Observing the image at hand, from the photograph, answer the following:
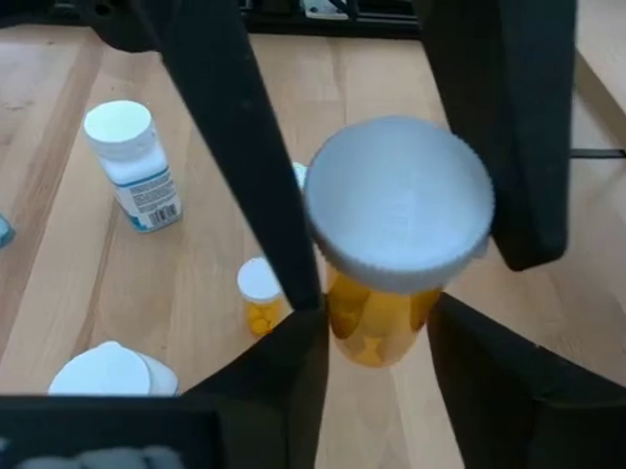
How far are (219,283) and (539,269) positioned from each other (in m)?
0.245

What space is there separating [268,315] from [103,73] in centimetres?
31.8

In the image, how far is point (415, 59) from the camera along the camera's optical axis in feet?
1.558

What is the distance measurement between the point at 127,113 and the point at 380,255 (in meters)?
0.253

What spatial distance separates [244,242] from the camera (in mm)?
319

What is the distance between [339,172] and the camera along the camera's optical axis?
0.066 m

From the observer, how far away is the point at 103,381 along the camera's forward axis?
178 millimetres

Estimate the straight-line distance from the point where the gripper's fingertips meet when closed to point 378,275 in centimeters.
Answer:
4.9

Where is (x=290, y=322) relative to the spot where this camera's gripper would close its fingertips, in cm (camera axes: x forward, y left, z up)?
(-2.2, 2.2, 0.1)

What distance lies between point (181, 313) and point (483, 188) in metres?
0.256

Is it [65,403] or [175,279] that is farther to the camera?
[175,279]

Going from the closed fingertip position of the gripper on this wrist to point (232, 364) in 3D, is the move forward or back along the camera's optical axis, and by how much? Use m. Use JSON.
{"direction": "back", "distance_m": 0.039}

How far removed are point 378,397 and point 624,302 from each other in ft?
0.693

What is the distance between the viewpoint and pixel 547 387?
58mm

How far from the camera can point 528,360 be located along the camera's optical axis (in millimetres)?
66

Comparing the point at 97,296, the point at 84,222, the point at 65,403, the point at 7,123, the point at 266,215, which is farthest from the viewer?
the point at 7,123

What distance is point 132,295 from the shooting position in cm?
28.9

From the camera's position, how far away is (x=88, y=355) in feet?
0.601

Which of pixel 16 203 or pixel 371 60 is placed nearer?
pixel 16 203

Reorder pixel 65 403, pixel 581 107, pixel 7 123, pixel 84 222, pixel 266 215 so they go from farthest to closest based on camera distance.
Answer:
pixel 581 107
pixel 7 123
pixel 84 222
pixel 266 215
pixel 65 403

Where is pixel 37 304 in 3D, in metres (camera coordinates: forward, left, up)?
(0.281, 0.177, -0.045)

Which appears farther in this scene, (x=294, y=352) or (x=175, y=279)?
(x=175, y=279)

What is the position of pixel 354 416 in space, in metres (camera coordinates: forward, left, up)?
(0.252, -0.025, -0.110)

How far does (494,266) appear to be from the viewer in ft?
1.052

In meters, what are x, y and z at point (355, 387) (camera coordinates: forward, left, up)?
(0.262, -0.027, -0.096)

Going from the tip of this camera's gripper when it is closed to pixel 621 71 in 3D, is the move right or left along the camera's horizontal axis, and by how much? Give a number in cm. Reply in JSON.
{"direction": "right", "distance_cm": 15.6}

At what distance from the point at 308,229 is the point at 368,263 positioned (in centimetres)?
1.0
